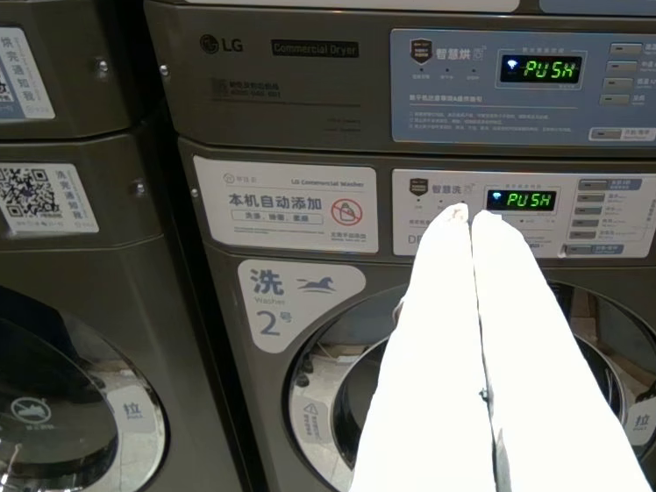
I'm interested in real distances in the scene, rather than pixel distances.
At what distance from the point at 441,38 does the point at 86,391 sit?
68.6cm

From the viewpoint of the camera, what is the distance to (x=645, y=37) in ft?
1.492

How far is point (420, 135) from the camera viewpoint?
53.7 cm

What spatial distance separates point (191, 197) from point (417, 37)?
350mm

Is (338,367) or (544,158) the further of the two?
(338,367)

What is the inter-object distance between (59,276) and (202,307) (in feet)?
0.552

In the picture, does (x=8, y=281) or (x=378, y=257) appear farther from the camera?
(x=8, y=281)

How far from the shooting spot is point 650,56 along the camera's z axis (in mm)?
464

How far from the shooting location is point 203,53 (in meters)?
0.533

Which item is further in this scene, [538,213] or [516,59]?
[538,213]

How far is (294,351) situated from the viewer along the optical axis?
743 millimetres

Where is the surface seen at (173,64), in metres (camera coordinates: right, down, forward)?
(-0.138, -0.165, 0.556)

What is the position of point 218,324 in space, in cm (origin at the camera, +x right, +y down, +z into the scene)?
(-15.0, 11.0, 83.7)

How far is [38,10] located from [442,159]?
0.379 m

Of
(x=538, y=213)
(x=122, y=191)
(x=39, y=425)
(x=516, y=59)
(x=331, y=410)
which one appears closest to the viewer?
(x=516, y=59)

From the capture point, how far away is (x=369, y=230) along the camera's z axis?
61.1 cm

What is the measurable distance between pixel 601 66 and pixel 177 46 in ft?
1.221

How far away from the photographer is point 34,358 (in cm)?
83.4

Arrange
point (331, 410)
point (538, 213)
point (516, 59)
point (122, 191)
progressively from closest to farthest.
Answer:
1. point (516, 59)
2. point (538, 213)
3. point (122, 191)
4. point (331, 410)

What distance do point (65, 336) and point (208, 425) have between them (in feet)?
0.806

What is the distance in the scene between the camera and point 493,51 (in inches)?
18.98

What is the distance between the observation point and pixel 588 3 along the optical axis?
44.9 cm

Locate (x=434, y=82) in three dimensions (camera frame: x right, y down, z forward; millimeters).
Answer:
(95, -144, 506)
